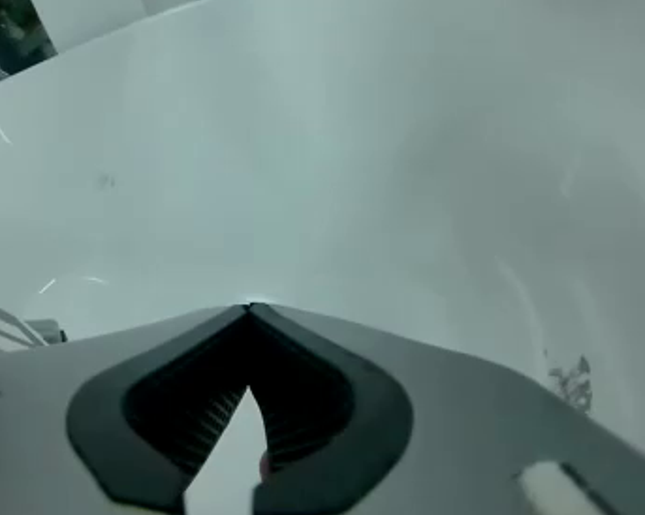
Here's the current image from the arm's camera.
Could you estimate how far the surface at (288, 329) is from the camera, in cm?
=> Looking through the camera, the surface at (288, 329) is about 9.5 centimetres away.
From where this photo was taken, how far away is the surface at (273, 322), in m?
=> The camera sees the surface at (273, 322) at a depth of 0.099 metres.
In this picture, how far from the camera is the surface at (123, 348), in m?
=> The camera sees the surface at (123, 348) at a depth of 0.071 metres.
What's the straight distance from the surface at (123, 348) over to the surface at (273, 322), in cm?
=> A string stretched from the surface at (123, 348) to the surface at (273, 322) would measure 4.8 centimetres.
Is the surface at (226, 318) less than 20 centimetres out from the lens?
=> yes
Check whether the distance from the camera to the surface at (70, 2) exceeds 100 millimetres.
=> yes
